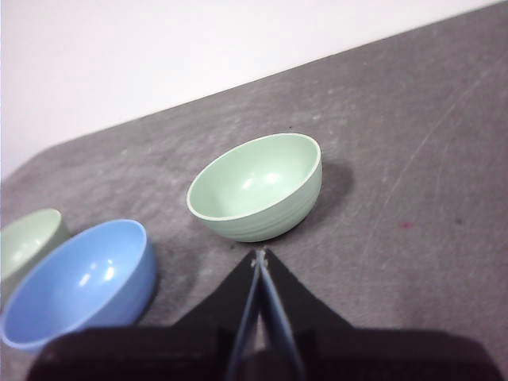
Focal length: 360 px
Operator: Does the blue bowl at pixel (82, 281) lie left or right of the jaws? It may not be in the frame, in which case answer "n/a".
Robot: left
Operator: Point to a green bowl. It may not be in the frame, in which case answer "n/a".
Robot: (259, 186)
